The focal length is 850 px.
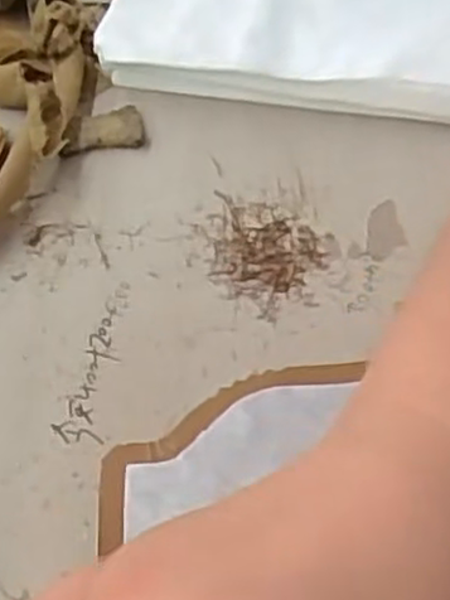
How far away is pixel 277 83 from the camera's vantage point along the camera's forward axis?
44.6 cm

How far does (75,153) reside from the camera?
16.94 inches

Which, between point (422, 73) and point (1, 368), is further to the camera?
point (422, 73)

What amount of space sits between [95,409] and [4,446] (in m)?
0.04

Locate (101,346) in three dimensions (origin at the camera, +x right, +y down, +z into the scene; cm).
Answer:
(-5.2, 1.9, 35.6)

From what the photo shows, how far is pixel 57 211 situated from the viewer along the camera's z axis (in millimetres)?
404

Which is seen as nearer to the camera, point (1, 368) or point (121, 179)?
point (1, 368)

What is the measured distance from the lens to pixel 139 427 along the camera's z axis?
332mm

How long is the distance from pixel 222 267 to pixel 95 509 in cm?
12.8

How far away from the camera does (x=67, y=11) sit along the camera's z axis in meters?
0.45

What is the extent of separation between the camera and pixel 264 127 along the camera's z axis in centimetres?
45.6

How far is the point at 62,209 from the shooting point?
405 mm

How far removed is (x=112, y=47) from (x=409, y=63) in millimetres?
154

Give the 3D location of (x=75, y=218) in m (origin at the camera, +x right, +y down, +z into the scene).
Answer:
(-0.072, -0.039, 0.400)

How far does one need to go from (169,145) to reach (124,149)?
0.02 m

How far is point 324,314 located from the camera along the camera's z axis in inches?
14.60

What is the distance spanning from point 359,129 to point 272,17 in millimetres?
80

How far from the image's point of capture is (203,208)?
0.41 meters

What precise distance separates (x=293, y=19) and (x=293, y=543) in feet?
1.15

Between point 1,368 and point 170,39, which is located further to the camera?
point 170,39

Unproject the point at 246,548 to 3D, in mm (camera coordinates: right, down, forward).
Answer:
(4, 53, 184)
